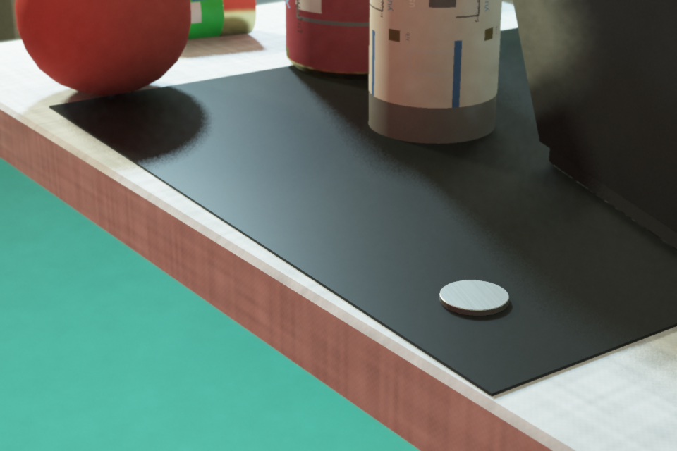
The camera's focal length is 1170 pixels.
Query: Give me the range from the camera to the coin seen at [474, 297].
Result: 33.9 cm
Query: Checking: how far is pixel [643, 9] from my camera right now?
Result: 33.7 cm
Query: If I'm looking through this camera, how far away is pixel [588, 152]?
Result: 41.2 cm
Query: I want to know how far pixel [401, 123] is from the camera.
Result: 47.6 cm
